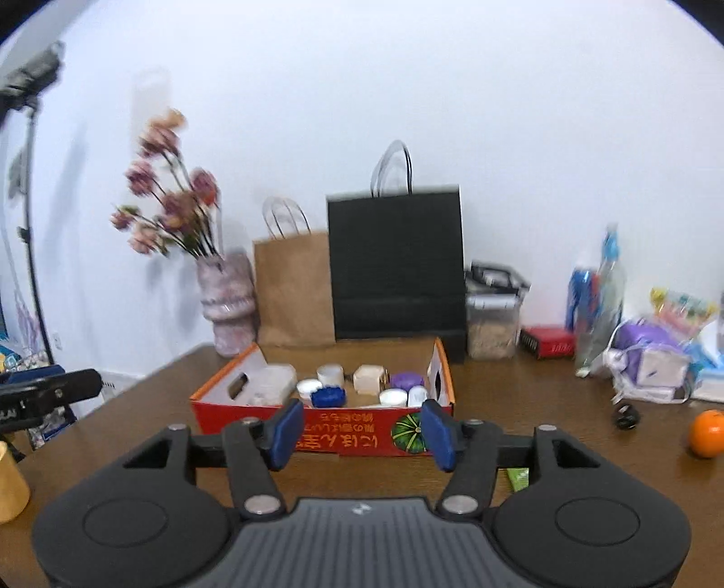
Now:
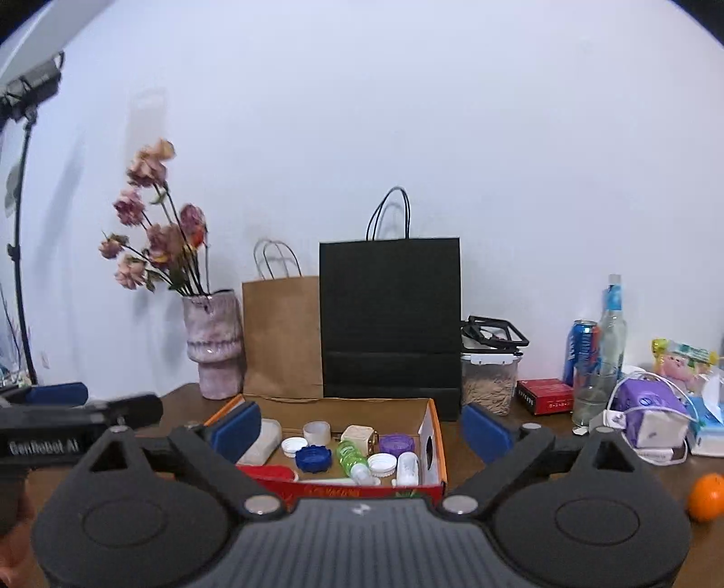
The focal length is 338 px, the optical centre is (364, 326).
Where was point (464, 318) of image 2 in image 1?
[467, 264]
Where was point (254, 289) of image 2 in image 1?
[265, 249]
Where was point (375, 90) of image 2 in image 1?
[374, 55]
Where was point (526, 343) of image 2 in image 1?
[528, 286]
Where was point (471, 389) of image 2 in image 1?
[476, 332]
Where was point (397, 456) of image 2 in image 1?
[408, 390]
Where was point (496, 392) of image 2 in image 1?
[501, 335]
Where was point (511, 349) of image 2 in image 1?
[513, 293]
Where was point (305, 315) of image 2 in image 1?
[315, 268]
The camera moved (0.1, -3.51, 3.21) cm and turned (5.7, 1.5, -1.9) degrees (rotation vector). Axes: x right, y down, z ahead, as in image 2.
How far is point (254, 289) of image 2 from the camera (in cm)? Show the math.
Same point in image 1: (265, 249)
Lens distortion: small
With the camera's turn undone = (265, 249) rotated by (-5.7, -1.5, 1.9) degrees = (259, 280)
Disparity in y = 280 - 289 = -9 px, too small to triangulate
Estimated depth ≈ 70.3 cm
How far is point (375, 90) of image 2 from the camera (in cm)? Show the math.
Same point in image 1: (374, 55)
Lens distortion: too large to triangulate
Estimated depth ≈ 59.3 cm
